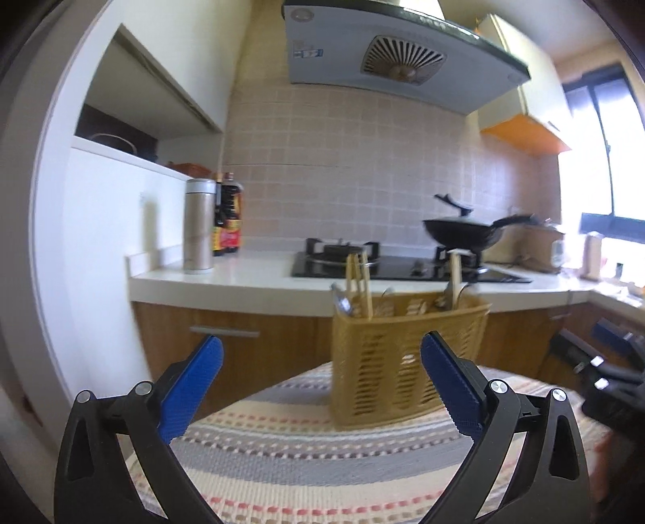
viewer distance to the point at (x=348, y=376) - 9 inches
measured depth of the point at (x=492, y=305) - 18 inches
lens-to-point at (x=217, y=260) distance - 26 inches
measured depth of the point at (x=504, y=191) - 41 inches
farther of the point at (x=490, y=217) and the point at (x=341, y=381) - the point at (x=490, y=217)
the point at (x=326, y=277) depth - 20 inches
